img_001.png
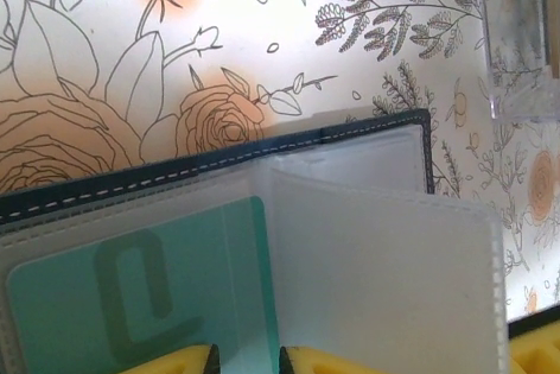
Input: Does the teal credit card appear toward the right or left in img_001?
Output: Left.
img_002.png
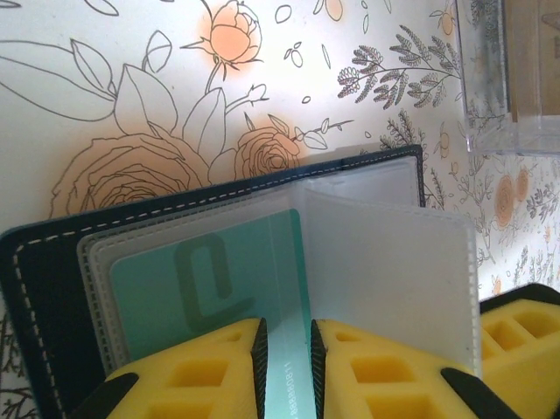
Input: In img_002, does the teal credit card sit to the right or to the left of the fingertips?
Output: Left.
